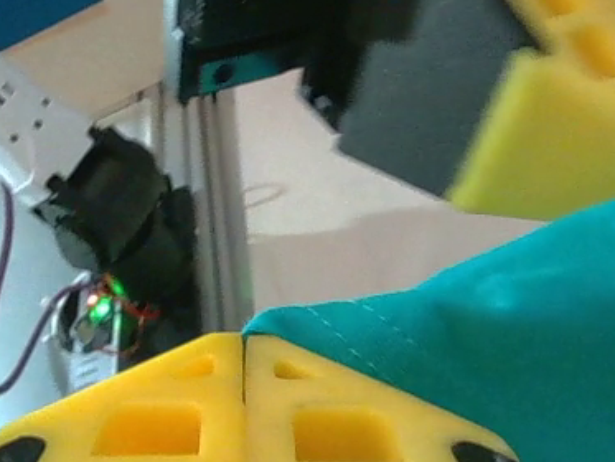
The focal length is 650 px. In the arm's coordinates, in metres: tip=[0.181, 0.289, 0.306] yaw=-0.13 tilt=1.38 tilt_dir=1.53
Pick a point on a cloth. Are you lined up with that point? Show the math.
Cloth: pixel (602, 340)
Spot straight below the gripper: below the picture
Offset right in the picture ≈ 0.049 m
Offset up in the picture ≈ 0.003 m
Picture right, in the arm's axes = (cos(yaw), sin(yaw)) = (cos(-0.13), sin(-0.13)) = (0.992, -0.130)
Picture up, in the arm's axes = (-sin(yaw), cos(yaw)) = (0.130, 0.992)
Move = offset right × picture right + offset up × picture up = 0.049 × (0.992, -0.130) + 0.003 × (0.130, 0.992) = (0.049, -0.003) m
Target = tip + move = (0.181, 0.289) + (0.049, -0.003) = (0.230, 0.286) m
Length of the move = √(0.049² + (-0.003)²) = 0.049 m
Lined up (within 0.02 m)? 0.049 ≥ 0.02, so no
